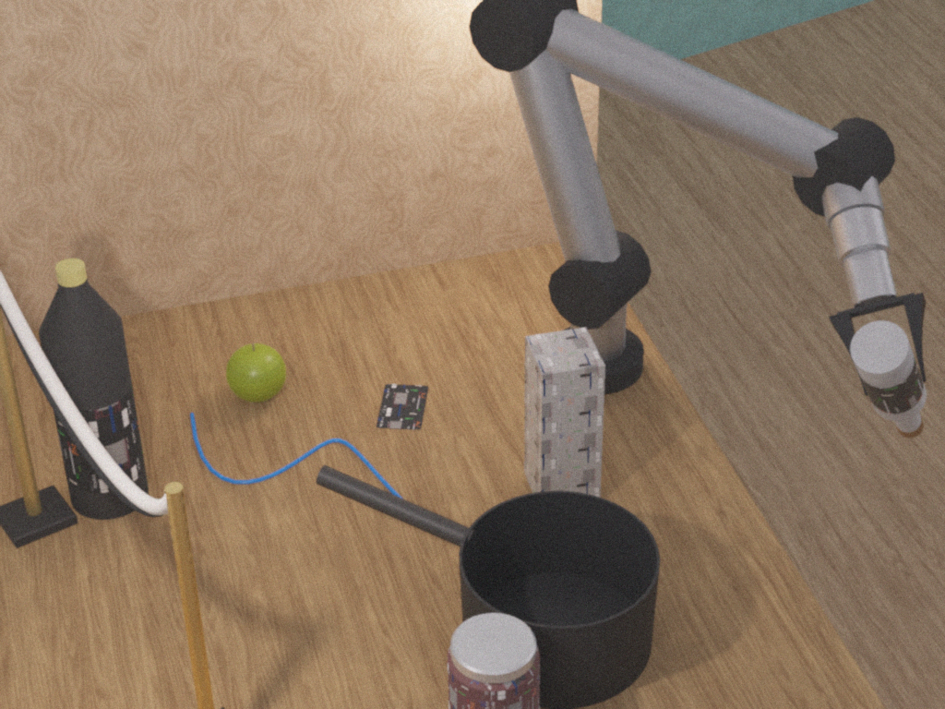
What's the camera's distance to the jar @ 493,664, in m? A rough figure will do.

~1.6 m

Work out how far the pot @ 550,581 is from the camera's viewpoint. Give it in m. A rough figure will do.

~1.9 m

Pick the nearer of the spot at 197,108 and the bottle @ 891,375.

the bottle @ 891,375

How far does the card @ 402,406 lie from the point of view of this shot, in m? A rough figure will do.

~2.2 m

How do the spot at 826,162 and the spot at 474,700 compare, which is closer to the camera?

the spot at 474,700

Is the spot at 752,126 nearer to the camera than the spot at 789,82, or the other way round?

the spot at 752,126

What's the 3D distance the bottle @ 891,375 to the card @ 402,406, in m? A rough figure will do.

~0.6 m

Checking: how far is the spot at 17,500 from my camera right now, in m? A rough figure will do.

~2.0 m

